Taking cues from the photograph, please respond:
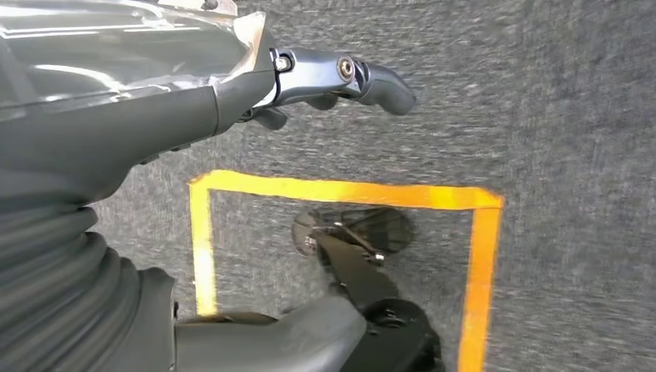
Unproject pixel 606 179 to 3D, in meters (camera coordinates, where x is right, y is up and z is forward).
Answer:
(0.193, 0.003, 0.229)

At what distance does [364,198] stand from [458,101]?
9.9cm

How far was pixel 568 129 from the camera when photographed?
0.759ft

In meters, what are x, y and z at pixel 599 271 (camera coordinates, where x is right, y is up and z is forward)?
(0.192, -0.062, 0.234)

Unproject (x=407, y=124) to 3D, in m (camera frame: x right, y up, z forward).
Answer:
(0.059, 0.044, 0.249)

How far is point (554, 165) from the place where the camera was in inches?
9.22

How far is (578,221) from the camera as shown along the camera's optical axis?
0.234m

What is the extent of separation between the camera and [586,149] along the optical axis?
0.755 ft

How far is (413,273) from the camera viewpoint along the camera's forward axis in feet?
0.842

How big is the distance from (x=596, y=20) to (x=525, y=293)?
0.642ft

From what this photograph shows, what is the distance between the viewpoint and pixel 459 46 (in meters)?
0.239

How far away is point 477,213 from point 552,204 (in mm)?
51

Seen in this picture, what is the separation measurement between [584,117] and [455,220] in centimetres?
11.3

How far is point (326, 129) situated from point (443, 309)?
16.5cm

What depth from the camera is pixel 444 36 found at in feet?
0.789

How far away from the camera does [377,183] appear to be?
0.256 m

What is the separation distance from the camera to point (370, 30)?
0.816 feet
